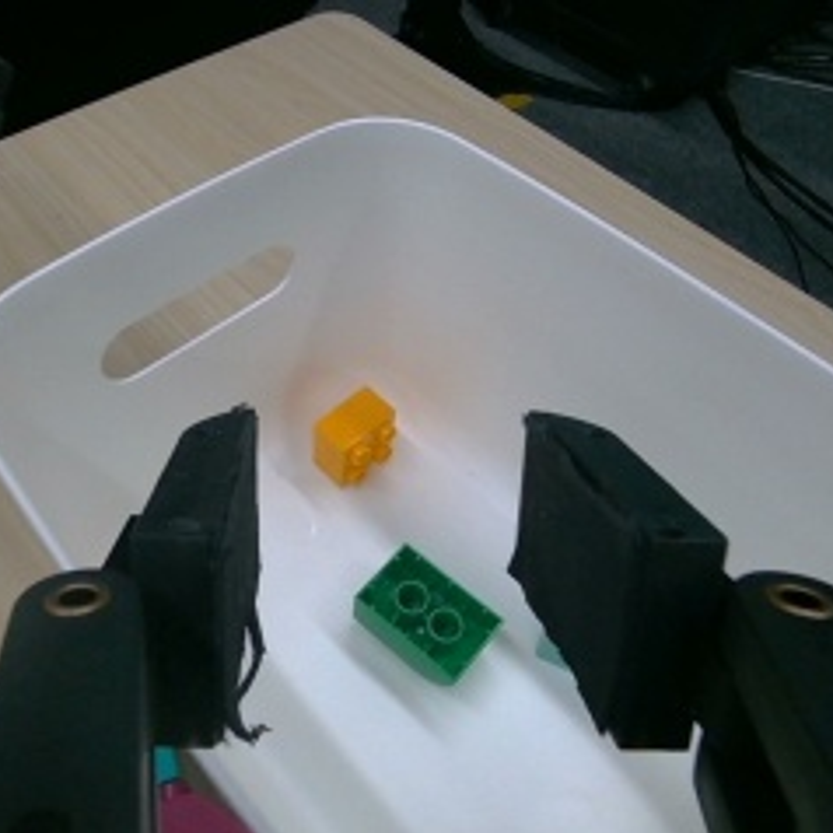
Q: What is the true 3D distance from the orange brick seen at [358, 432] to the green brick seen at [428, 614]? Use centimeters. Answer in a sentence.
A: The orange brick seen at [358, 432] and the green brick seen at [428, 614] are 8.0 cm apart.
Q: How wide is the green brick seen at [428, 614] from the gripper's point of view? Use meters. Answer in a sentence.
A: A gripper closing on the green brick seen at [428, 614] needs an opening of about 0.046 m.
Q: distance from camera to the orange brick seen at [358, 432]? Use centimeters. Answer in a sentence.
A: Along the camera's viewing axis, the orange brick seen at [358, 432] is 32.0 cm out.
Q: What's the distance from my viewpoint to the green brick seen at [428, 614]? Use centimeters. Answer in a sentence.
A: The distance between the lens and the green brick seen at [428, 614] is 28.6 cm.
